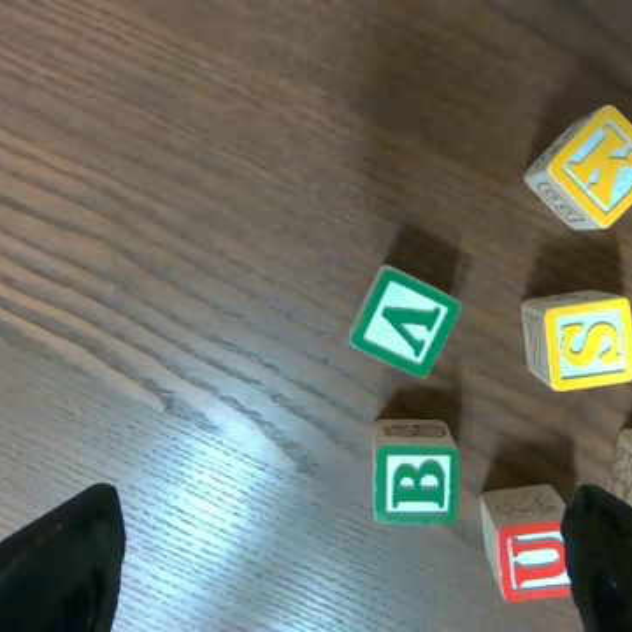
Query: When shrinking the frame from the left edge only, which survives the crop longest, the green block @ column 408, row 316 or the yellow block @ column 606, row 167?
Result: The yellow block.
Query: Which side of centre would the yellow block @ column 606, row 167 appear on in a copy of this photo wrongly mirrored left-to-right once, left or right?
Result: Left.
